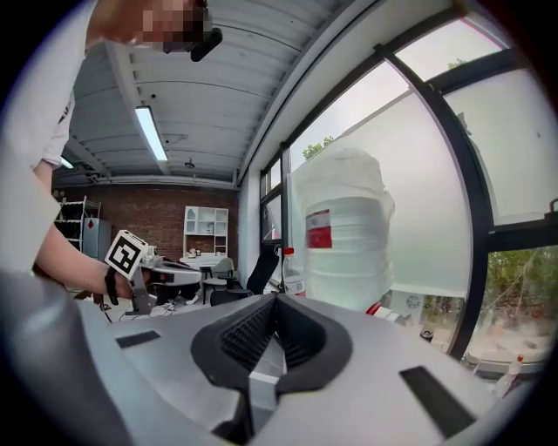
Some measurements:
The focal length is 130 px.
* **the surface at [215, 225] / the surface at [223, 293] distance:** 2.17 m
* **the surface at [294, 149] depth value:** 1.46 m
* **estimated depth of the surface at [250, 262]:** 2.39 m
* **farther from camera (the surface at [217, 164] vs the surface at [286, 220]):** The surface at [217, 164]
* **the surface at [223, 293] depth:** 1.14 m
